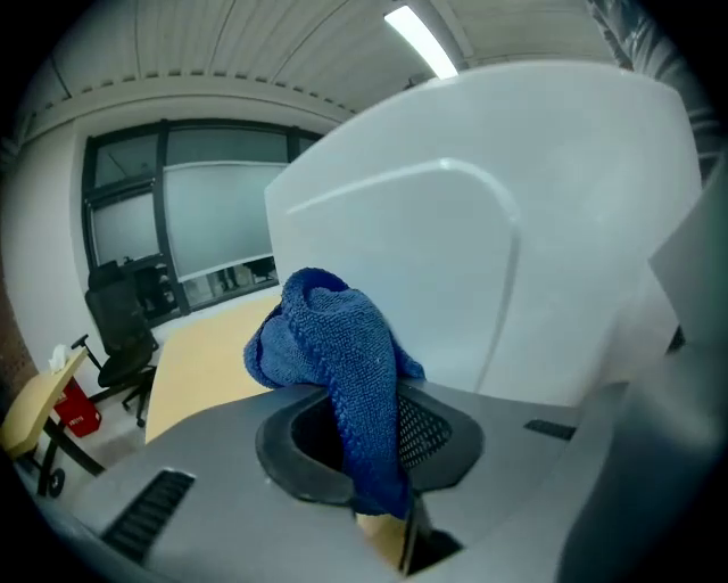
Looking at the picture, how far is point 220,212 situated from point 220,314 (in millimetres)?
1200

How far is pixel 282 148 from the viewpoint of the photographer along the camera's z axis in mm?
1919

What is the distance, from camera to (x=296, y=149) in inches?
76.90

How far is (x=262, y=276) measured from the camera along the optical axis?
2.189 metres

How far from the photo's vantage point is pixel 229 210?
5.360 feet

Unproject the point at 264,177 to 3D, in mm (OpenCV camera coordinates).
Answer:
(-1326, -1522, 1826)

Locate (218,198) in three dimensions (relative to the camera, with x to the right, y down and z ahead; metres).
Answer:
(-1.711, -1.099, 1.504)

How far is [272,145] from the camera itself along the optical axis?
5.914ft

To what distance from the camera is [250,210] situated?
5.997 ft

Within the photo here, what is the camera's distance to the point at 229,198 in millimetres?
1594

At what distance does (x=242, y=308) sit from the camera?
183.8 cm

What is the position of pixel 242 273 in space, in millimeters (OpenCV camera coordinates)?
(-1605, -245, 1975)

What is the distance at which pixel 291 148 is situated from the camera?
6.408ft
